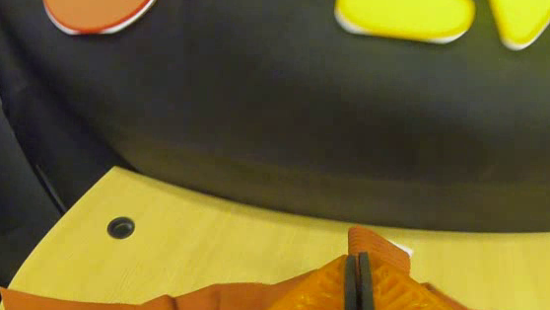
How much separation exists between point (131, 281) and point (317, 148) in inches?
14.72

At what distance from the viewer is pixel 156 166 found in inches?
21.36

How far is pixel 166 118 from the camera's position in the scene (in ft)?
1.350

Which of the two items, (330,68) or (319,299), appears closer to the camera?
(319,299)

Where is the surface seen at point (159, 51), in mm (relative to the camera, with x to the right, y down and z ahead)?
(-143, -129, 338)

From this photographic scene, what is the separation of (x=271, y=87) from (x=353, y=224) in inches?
11.71

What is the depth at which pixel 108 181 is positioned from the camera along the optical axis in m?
0.614

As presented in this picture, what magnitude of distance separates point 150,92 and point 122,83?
0.050 metres

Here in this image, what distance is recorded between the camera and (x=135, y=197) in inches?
22.65

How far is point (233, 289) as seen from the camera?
16.00 inches

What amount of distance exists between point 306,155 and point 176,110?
0.177 m

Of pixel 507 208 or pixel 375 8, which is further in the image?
pixel 507 208

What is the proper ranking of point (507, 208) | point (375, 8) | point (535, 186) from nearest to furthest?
point (375, 8) → point (535, 186) → point (507, 208)

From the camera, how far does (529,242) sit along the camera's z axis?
388mm

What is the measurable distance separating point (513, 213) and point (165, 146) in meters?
0.540

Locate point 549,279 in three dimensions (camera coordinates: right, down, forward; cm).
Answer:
(39.8, 24.8, 31.7)

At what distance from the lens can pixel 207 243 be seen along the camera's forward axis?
48.9 centimetres

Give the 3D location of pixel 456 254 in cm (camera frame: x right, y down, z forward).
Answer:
(26.7, 18.6, 41.0)

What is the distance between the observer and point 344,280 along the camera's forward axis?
11.1cm

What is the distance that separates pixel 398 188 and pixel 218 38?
29.9 cm

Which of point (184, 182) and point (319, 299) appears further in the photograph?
point (184, 182)

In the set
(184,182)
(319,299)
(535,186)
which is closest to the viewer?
(319,299)

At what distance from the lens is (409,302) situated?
0.296 ft
